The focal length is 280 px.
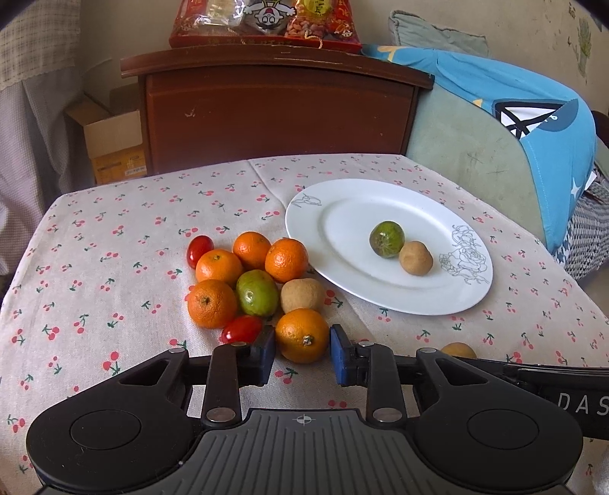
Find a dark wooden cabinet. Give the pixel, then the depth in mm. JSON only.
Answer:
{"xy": [274, 110], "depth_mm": 365}

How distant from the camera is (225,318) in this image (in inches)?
6.29

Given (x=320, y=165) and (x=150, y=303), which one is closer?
(x=150, y=303)

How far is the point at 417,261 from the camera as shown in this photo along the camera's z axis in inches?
8.21

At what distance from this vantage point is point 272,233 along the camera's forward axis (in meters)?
0.245

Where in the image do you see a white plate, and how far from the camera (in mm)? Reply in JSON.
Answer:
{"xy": [343, 282], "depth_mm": 192}

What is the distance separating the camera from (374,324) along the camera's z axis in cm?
18.4

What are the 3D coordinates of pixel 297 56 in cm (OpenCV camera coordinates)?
(-1.0, -27.7, 30.9)

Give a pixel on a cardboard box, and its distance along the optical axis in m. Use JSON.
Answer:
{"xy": [114, 141], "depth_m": 0.393}

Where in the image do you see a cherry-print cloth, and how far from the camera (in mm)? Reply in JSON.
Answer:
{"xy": [114, 267], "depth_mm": 197}

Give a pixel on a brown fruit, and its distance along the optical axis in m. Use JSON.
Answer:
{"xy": [416, 258], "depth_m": 0.209}

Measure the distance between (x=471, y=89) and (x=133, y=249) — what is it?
48.4 cm

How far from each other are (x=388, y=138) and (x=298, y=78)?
19.9 cm

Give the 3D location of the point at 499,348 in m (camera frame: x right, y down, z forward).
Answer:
(0.145, 0.064, 0.171)

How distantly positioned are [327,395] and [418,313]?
0.082m

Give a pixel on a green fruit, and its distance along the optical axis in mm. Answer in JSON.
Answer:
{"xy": [386, 239], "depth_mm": 219}

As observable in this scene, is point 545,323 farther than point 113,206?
No

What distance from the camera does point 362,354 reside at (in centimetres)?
10.4

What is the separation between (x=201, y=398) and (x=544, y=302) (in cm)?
30.9

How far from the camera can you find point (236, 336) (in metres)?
0.153

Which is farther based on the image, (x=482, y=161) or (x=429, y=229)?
(x=482, y=161)

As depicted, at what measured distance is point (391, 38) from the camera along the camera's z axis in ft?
1.779

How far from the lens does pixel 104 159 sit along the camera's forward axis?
41.4 cm
